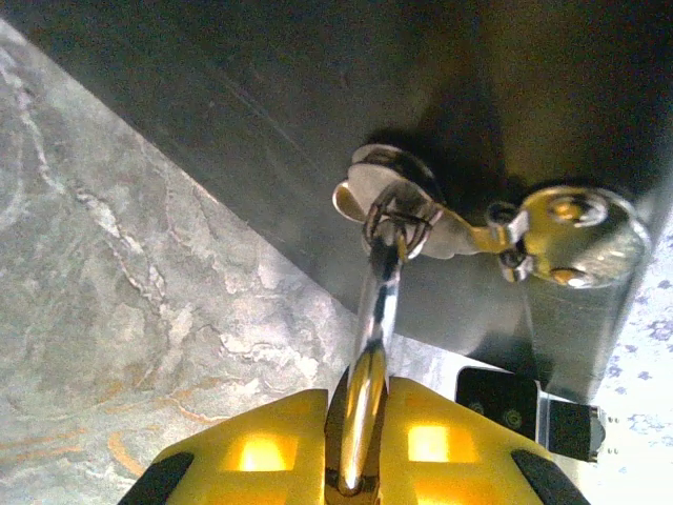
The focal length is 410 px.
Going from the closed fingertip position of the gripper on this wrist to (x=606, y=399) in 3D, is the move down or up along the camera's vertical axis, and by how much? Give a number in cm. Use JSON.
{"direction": "down", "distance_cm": 14.9}

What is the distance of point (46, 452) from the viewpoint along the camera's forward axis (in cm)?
7.9

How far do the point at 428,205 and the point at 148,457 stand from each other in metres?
0.09

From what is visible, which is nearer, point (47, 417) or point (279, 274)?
point (47, 417)

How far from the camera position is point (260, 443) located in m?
0.07

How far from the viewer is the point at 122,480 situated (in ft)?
0.31

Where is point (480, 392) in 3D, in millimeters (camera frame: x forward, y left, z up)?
(202, -68, -69)

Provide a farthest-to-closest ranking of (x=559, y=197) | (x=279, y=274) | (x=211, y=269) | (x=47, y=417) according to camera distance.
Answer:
(x=279, y=274), (x=211, y=269), (x=47, y=417), (x=559, y=197)

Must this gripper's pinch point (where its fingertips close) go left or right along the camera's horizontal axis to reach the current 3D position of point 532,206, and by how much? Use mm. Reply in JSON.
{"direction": "right", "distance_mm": 27}

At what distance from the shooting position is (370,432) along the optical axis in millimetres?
70

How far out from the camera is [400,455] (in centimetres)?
6.2

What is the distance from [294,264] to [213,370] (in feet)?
0.13

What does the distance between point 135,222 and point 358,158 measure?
48 mm

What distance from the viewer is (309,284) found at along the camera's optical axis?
0.452ft

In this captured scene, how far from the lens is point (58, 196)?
72 millimetres

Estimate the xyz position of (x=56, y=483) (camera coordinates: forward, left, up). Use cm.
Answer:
(8.2, 5.7, -4.6)

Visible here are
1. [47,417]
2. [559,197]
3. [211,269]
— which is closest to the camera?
[559,197]

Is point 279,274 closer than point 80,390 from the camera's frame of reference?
No

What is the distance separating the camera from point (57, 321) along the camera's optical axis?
0.248ft

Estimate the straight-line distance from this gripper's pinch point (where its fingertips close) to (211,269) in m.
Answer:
0.05

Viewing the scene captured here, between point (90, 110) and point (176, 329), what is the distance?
51mm

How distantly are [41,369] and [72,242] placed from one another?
0.079 ft

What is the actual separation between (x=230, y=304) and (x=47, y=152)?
0.182 feet

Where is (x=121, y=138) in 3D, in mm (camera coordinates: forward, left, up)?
(79, 42, 22)

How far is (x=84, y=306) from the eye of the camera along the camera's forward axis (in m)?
0.08

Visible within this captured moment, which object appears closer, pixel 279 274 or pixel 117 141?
pixel 117 141

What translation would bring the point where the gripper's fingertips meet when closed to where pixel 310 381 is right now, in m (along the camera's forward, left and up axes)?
(0.057, 0.013, -0.012)
